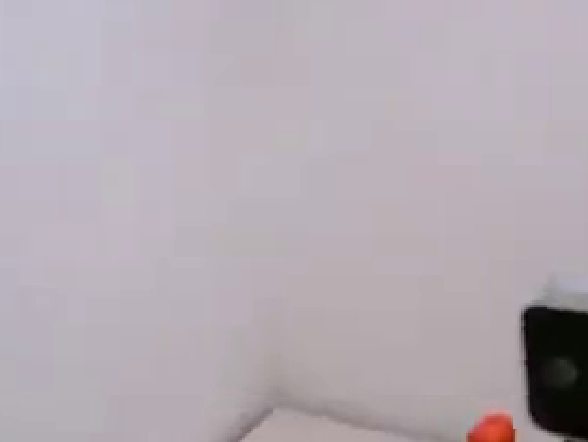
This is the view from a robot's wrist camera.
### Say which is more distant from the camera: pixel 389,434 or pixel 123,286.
pixel 389,434

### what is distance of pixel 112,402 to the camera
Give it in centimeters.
79.2

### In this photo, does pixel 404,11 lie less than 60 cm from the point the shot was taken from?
no

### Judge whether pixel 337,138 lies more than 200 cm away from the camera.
no

